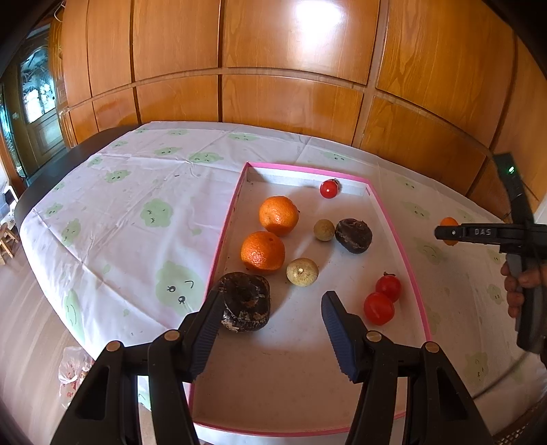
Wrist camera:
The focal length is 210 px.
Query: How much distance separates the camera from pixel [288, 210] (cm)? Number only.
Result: 20.6
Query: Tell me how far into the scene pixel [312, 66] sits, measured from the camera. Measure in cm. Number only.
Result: 35.5
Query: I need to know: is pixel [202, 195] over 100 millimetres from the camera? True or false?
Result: True.
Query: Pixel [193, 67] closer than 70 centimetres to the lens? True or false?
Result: True.
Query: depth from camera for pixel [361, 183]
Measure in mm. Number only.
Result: 289
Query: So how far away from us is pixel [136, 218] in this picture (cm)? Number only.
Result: 23.9
